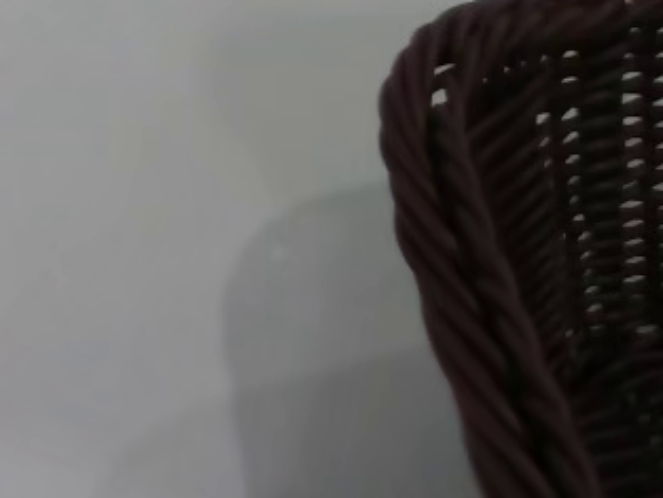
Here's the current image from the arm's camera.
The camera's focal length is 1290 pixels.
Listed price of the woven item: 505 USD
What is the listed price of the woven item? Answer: The listed price of the woven item is 505 USD.
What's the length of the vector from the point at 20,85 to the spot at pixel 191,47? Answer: 52 millimeters
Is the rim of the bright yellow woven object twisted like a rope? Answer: Yes, but it is dark brown, not yellow.
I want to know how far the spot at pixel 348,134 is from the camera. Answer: 375 millimeters
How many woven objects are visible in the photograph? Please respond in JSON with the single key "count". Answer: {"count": 1}
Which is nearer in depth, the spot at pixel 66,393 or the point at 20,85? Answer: The spot at pixel 66,393
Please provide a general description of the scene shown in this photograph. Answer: A dark brown woven object, resembling a wicker basket, occupies the right side of the view against a plain, pale grey surface. Soft, overlapping shadows fall on the surface to the left of the object. The woven object has a thick, twisted rim and small gaps through which light is visible.
